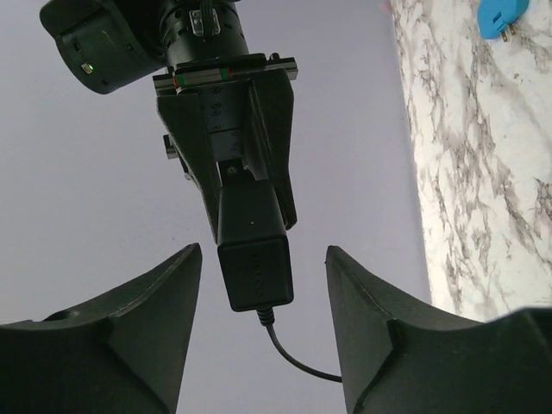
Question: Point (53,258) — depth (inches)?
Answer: 24.9 in

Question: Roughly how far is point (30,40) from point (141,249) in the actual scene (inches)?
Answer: 19.7 in

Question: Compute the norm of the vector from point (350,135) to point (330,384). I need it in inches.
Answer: 19.5 in

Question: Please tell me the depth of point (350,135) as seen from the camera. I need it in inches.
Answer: 28.4 in

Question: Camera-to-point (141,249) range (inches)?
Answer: 25.3 in

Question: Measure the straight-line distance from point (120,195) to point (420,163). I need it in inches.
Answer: 23.5 in

